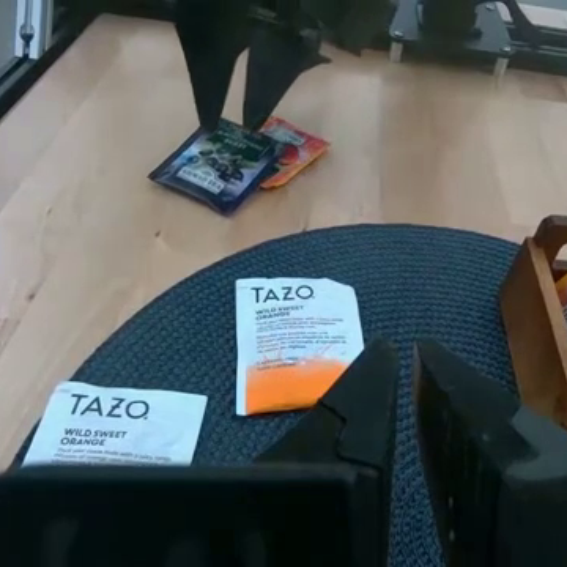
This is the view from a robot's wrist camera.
The brown wooden tray at pixel 550,337, relative to the gripper: left side or right side?
Answer:
Right.
How far does the hand have to reach forward to get level with the brown wooden tray at pixel 550,337?
Answer:
12 cm.
